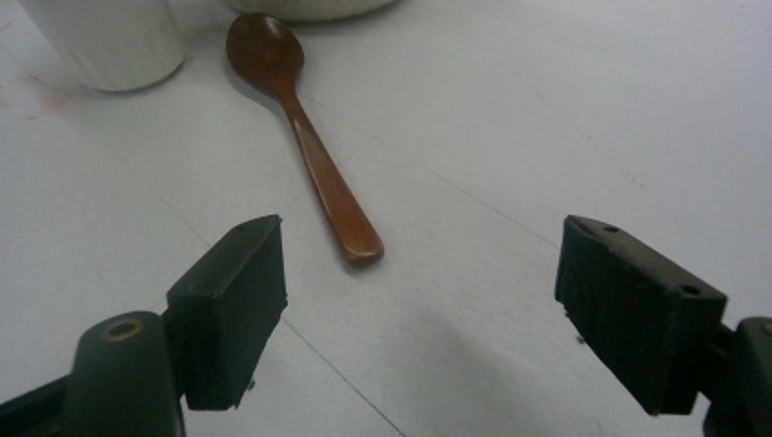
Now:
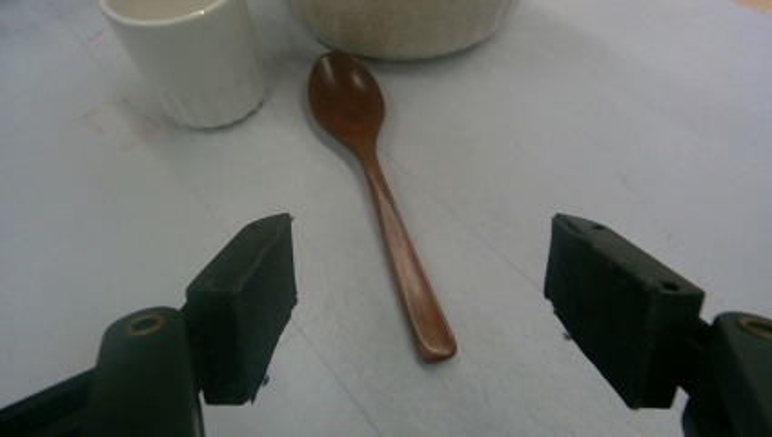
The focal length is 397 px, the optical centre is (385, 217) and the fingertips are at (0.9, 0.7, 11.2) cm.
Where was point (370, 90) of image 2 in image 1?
[287, 38]
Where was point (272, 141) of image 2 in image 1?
[193, 99]
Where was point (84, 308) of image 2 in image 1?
out of view
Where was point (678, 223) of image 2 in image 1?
[596, 127]
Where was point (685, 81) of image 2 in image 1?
[589, 18]
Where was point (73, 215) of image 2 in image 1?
out of view
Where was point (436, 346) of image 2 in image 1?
[360, 250]
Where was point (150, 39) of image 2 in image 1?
out of view
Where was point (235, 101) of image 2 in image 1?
[149, 58]
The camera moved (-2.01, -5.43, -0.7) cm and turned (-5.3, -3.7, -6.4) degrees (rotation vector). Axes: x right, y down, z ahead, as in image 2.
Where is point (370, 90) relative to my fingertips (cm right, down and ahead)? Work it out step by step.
In image 1: (287, 38)
Lens distortion: small
Without the rotation = (287, 38) rotated by (5.3, 3.7, 6.4) degrees = (333, -15)
Parallax in y = -15 - 90 = -105 px
Pixels from centre = -15 - 217 = -232 px
Depth = (focal length × move down - pixels from centre × move ahead) / parallax = (397 × (-5.43) - (-232) × (-0.7)) / (-105) = (-2155.71 - 162.4) / (-105) = -2318.11 / (-105) = 22.1 cm
Right of the camera = (x - centre x) × depth / focal length = (370 - 385) × 22.1 / 397 = -0.8 cm
Down from the camera = (y - centre y) × depth / focal length = (90 - 217) × 22.1 / 397 = -7.1 cm
Offset = (right, down, depth) - fingertips = (-0.8, -7.1, 22.1) - (0.9, 0.7, 11.2) = (-1.7, -7.8, 10.9) cm
Between the fingers? no
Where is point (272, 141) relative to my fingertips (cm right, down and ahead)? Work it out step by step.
In image 1: (193, 99)
Lens distortion: small
Without the rotation = (193, 99) rotated by (5.3, 3.7, 6.4) degrees = (234, 42)
Parallax in y = 42 - 141 = -99 px
Pixels from centre = 42 - 217 = -175 px
Depth = (focal length × move down - pixels from centre × move ahead) / parallax = (397 × (-5.43) - (-175) × (-0.7)) / (-99) = (-2155.71 - 122.5) / (-99) = -2278.21 / (-99) = 23.0 cm
Right of the camera = (x - centre x) × depth / focal length = (272 - 385) × 23.0 / 397 = -6.5 cm
Down from the camera = (y - centre y) × depth / focal length = (141 - 217) × 23.0 / 397 = -4.4 cm
Offset = (right, down, depth) - fingertips = (-6.5, -4.4, 23.0) - (0.9, 0.7, 11.2) = (-7.4, -5.1, 11.8) cm
Between the fingers? no
